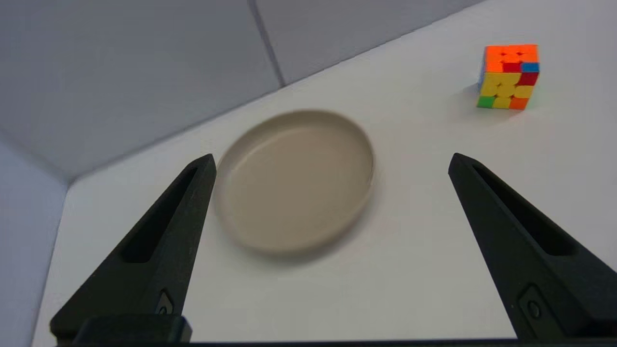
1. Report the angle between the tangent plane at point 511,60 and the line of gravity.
89 deg
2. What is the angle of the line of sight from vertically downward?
40 deg
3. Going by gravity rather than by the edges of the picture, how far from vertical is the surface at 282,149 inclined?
86 deg
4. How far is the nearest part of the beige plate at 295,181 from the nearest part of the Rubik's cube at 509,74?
149 mm
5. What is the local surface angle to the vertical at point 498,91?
1 deg
